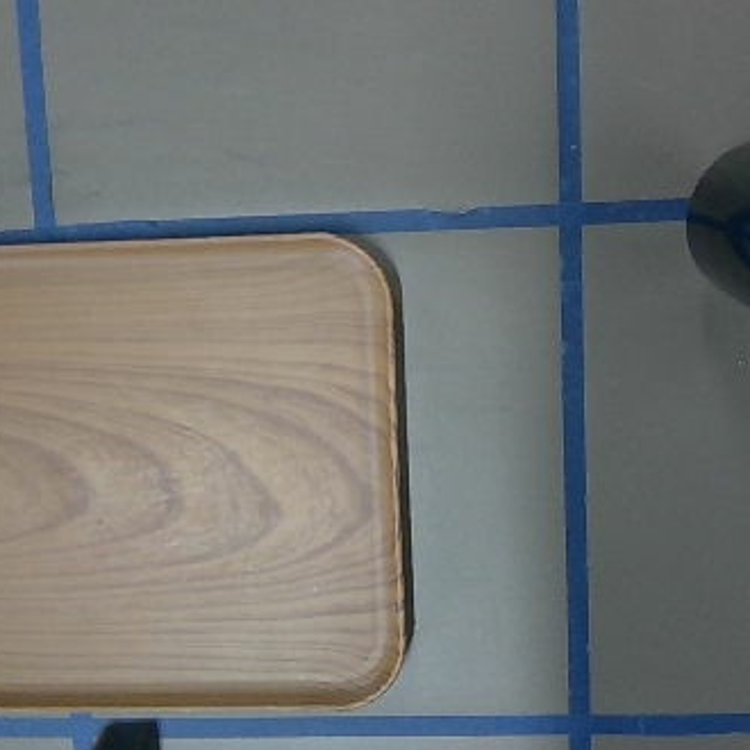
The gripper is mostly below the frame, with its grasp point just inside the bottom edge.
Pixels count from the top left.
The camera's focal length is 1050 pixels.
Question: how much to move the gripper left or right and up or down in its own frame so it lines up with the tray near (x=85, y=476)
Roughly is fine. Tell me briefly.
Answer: The gripper should go 16 centimeters left and 3 centimeters down.

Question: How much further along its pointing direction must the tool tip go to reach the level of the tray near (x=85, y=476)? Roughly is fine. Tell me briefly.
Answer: Around 34 centimeters forward.

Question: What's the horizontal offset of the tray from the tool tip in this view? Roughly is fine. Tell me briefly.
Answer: 16 centimeters left or so.

